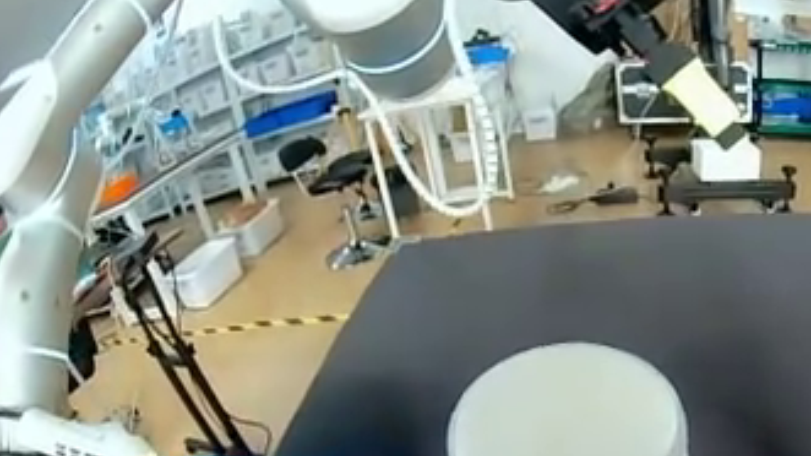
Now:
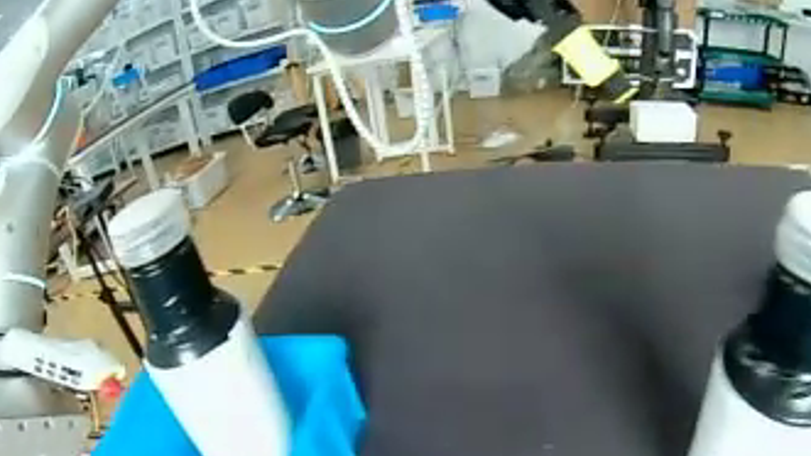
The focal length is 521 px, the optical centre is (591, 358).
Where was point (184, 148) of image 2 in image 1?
[237, 194]
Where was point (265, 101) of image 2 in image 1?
[318, 148]
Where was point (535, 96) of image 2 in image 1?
[593, 137]
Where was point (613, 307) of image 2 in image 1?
[731, 397]
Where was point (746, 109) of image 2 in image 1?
[805, 141]
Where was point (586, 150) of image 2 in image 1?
[650, 192]
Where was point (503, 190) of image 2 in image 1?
[584, 248]
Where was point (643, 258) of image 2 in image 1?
[755, 331]
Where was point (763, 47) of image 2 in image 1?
out of view
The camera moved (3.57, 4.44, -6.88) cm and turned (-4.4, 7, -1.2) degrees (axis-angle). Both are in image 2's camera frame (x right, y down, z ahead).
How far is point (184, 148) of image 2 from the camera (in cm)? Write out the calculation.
Match in image 1: (237, 194)
Lens distortion: too large to triangulate
Depth by eye ≈ 311.6 cm
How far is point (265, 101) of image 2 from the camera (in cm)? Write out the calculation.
Match in image 1: (318, 148)
Lens distortion: too large to triangulate
Depth by eye ≈ 201.4 cm
